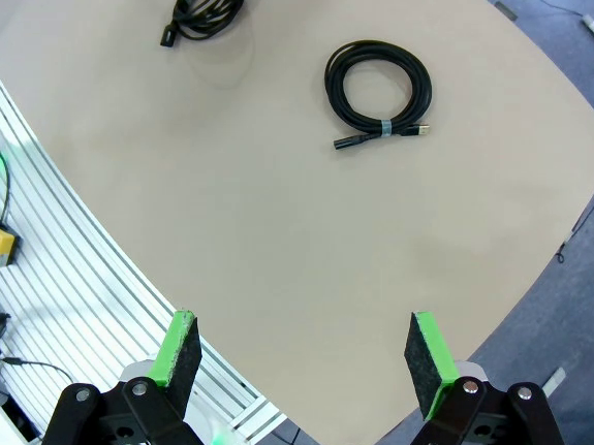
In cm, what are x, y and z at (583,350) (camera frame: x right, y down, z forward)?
(123.4, 54.1, 120.6)

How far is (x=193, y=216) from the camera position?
44.2 cm

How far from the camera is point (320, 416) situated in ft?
1.387

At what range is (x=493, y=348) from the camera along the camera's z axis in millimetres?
1253

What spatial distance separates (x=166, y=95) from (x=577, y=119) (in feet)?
1.846

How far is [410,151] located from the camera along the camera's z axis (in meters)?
0.424

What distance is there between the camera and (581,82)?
4.066 ft

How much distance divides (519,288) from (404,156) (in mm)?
220

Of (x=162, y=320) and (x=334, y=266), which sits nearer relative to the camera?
(x=334, y=266)

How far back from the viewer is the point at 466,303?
41.4 centimetres

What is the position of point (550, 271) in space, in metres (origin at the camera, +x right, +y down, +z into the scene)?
(1.001, 0.187, 1.241)

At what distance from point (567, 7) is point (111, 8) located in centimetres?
191.6

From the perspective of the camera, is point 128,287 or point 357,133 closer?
point 357,133

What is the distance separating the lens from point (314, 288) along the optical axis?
42.8 centimetres

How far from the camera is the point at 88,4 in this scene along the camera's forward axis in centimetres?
47.0

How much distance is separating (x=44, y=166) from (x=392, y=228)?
0.651m

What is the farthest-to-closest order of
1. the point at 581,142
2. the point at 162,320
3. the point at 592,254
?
the point at 592,254 → the point at 162,320 → the point at 581,142
